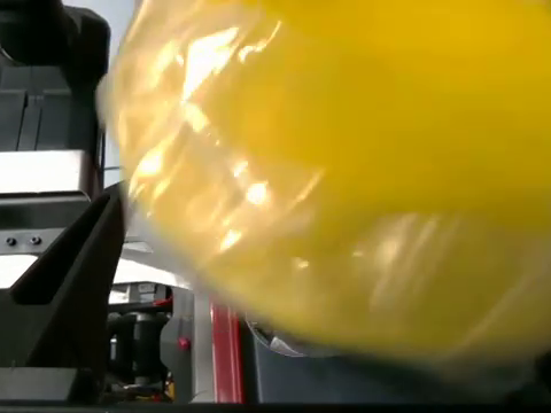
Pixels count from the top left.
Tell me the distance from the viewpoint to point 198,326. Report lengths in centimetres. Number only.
89.6
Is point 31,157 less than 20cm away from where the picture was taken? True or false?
False
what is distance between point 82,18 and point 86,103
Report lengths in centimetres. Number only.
11.9
